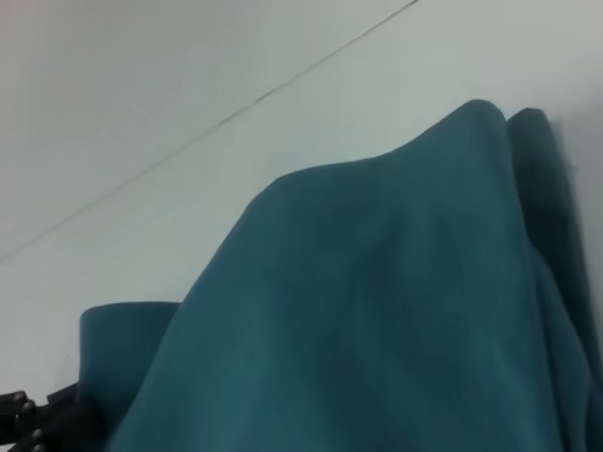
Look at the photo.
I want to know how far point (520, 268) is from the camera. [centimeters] The depth is 25.1 centimeters.
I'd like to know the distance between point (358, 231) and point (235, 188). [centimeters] Close to 18.5 centimeters.
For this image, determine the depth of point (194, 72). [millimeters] Somewhere near 566 millimeters.
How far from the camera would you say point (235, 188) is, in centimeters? About 46.3 centimeters.
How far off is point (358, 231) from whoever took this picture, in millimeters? 288 millimeters, roughly.
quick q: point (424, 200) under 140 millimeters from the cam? no
